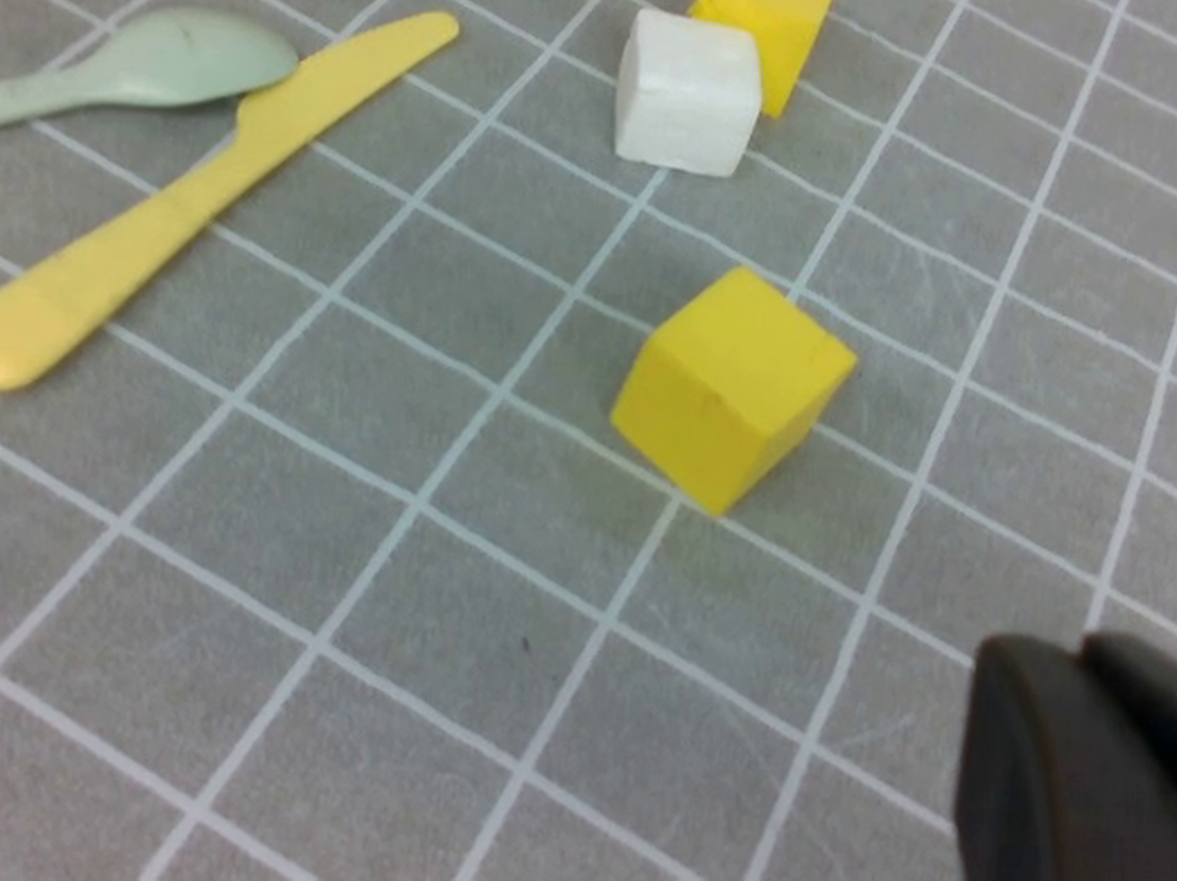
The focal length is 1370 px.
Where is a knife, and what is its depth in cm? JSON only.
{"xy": [44, 315], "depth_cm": 30.2}
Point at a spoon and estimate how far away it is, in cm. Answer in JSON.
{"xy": [179, 55], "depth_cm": 35.7}
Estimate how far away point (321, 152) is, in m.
0.360
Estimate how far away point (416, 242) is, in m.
0.349
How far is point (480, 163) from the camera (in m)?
0.370
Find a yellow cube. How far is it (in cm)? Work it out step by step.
Location: (733, 382)
Edge pixels: (656, 462), (800, 310)
Span in the image = √((800 - 656)² + (462 - 310)²) = 209 px
Actual span ≈ 4.8 cm
Distance from the camera = focal length · actual span / span in the image = 1370 · 4.8 / 209 = 31.5 cm
